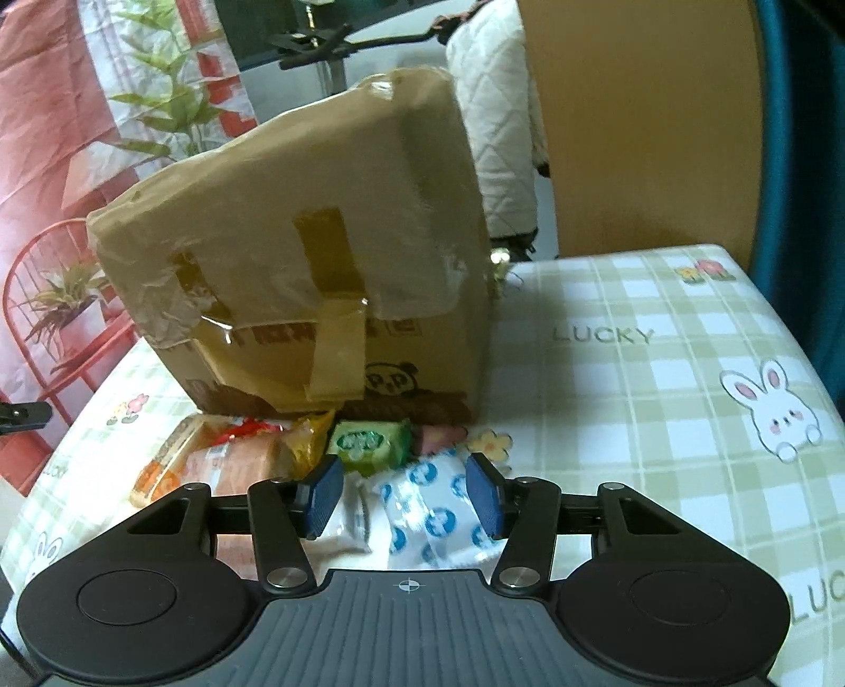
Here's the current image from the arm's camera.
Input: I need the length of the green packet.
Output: The maximum extent of the green packet is roughly 6.5 cm.
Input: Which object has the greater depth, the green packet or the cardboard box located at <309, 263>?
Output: Given the green packet and the cardboard box located at <309, 263>, the farther one from the lens is the green packet.
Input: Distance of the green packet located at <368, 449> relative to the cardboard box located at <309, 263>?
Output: Measured in 3D, the distance from the cardboard box located at <309, 263> to the green packet located at <368, 449> is 13.9 cm.
